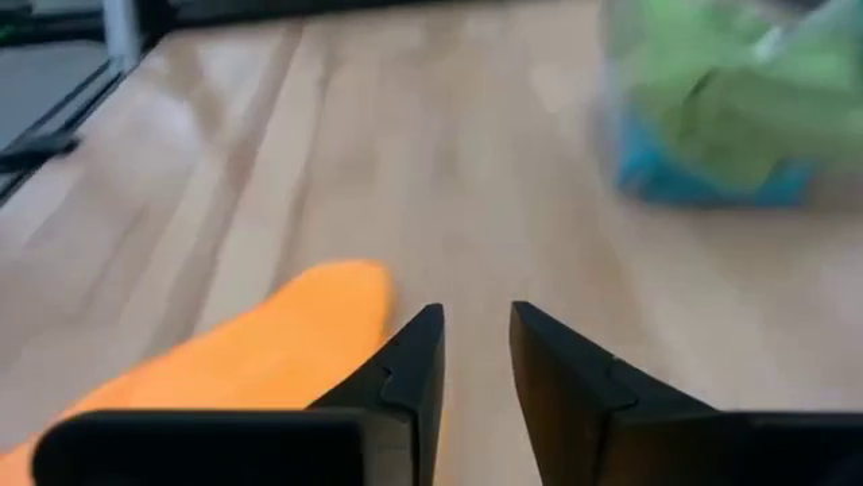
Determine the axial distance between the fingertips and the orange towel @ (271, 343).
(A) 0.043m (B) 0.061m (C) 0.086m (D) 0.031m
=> C
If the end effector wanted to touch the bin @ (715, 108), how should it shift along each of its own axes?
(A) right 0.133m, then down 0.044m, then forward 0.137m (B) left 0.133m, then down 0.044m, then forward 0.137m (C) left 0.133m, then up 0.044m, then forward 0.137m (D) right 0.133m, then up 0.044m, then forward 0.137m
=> D
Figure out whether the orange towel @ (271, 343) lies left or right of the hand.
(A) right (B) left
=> B
